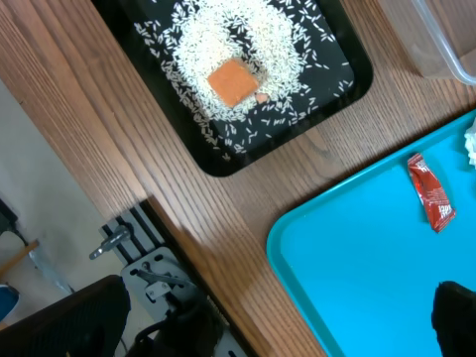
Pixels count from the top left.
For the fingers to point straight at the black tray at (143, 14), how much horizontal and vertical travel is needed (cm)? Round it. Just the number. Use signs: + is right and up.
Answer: -14, +8
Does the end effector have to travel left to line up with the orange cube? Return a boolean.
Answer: True
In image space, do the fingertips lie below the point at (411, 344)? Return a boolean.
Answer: False
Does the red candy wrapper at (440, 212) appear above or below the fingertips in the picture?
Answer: Above
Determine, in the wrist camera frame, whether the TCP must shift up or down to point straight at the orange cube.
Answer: up
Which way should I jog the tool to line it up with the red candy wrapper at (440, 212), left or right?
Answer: right
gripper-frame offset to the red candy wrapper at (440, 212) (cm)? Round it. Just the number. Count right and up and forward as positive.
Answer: +16, -10, +21
